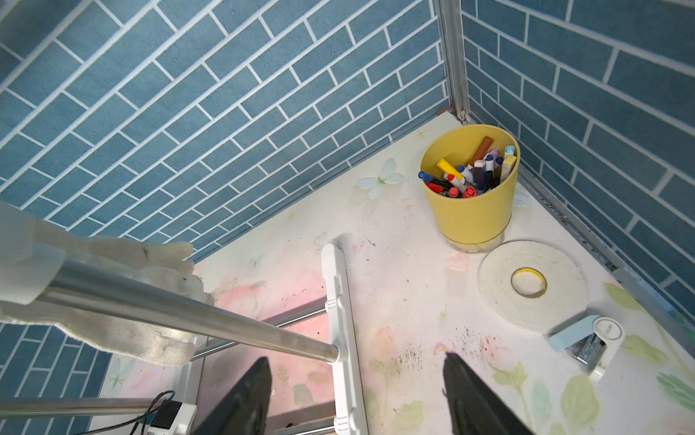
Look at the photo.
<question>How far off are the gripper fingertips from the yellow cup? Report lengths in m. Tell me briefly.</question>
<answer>About 0.285 meters.</answer>
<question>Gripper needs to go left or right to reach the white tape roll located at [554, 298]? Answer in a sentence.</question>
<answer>For the white tape roll, it's right.</answer>
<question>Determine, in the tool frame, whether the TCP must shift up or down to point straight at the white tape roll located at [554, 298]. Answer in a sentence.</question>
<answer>It's down in the gripper's frame.</answer>
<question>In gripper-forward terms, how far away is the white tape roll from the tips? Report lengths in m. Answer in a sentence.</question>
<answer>That'd be 0.191 meters.</answer>
